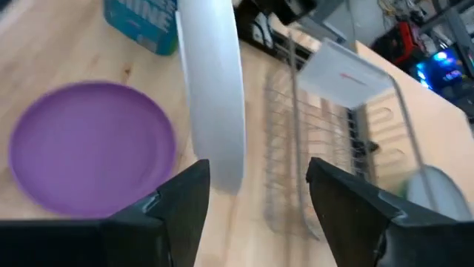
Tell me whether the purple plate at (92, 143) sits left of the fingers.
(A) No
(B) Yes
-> B
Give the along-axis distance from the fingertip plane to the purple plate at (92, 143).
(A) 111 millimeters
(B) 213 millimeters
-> B
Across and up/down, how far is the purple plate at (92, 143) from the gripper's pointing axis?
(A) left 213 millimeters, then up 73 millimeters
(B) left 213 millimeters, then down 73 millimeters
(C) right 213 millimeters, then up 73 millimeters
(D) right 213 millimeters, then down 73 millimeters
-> B
